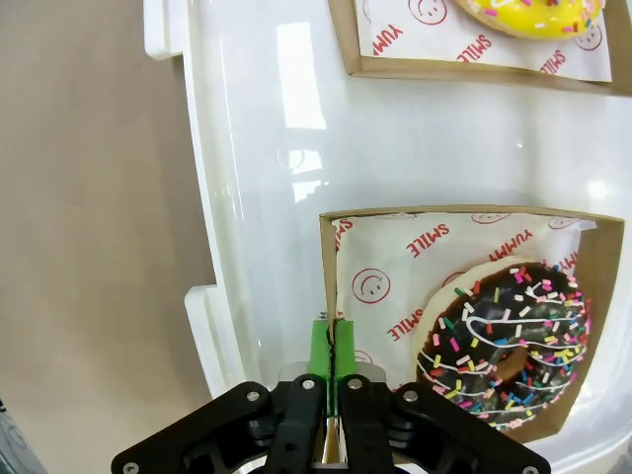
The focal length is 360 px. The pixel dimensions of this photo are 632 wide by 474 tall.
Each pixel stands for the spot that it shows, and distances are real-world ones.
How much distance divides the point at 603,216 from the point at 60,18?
1.039 feet

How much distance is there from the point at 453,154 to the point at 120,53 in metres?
0.170

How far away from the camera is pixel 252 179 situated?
15.4 cm

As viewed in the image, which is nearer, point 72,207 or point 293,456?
point 293,456

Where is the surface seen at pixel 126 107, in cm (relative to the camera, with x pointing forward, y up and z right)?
(15.3, 6.9, -9.5)

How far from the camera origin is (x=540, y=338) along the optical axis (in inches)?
5.35

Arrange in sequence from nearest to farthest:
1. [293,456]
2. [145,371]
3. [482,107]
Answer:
[293,456]
[482,107]
[145,371]

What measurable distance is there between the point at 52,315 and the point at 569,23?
12.82 inches

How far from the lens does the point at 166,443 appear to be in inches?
3.14

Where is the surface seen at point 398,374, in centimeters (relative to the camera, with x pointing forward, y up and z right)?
(16.4, -6.3, 4.0)

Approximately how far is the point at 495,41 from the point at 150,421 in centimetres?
30.1

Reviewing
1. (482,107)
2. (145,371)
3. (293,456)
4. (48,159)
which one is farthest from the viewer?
(145,371)

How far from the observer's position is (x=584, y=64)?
0.403 feet

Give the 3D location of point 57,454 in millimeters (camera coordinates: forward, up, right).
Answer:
(240, -205, -253)

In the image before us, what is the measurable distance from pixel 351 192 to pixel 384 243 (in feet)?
0.088

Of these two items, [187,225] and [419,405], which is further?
[187,225]

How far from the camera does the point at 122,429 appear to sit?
216mm

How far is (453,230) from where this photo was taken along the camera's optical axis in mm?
147

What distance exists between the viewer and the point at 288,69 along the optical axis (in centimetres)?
14.1

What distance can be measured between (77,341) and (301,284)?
6.28 inches

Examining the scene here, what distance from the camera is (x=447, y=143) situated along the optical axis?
0.482 ft

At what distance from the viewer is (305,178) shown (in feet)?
0.507

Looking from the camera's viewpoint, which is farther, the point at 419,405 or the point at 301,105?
the point at 301,105
